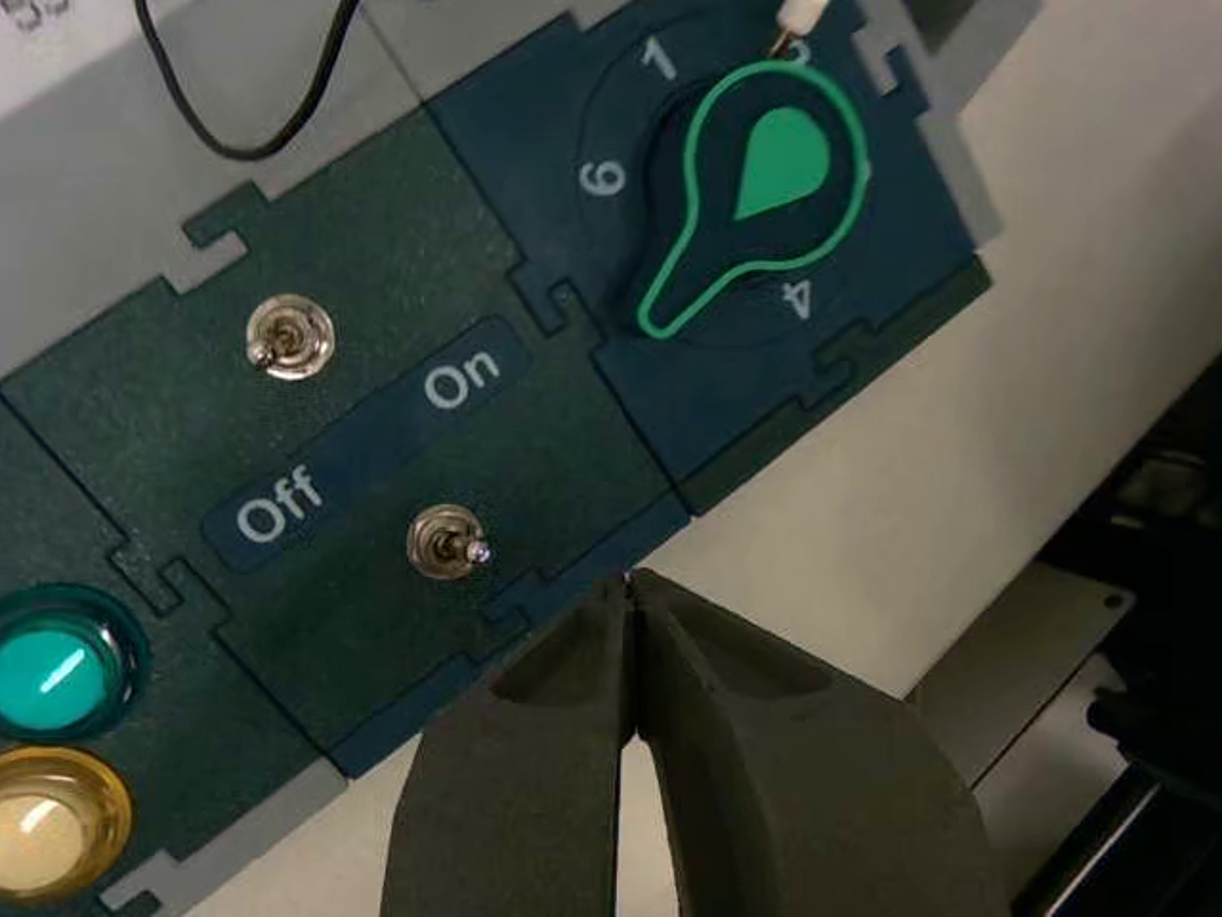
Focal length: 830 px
the top switch camera range:
185 millimeters.
the top switch width, estimated:
19 millimeters.
